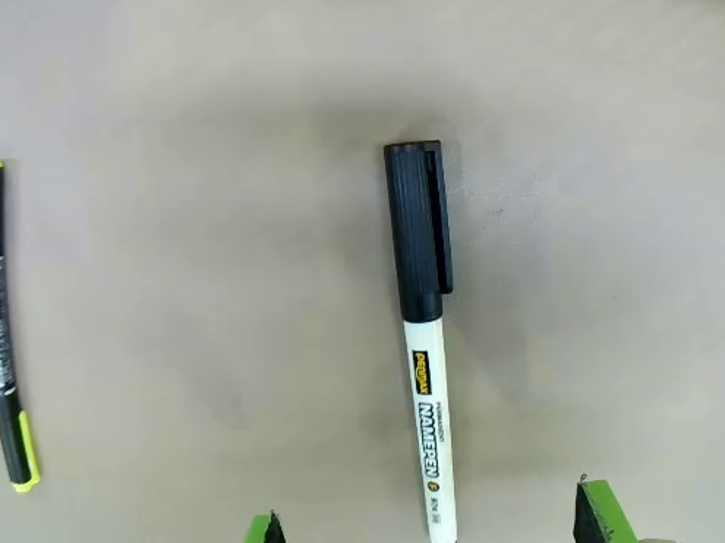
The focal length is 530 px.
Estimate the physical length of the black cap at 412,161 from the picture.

roughly 5.0cm

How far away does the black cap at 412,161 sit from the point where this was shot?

roughly 13.5cm

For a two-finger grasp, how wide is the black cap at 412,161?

roughly 1.5cm

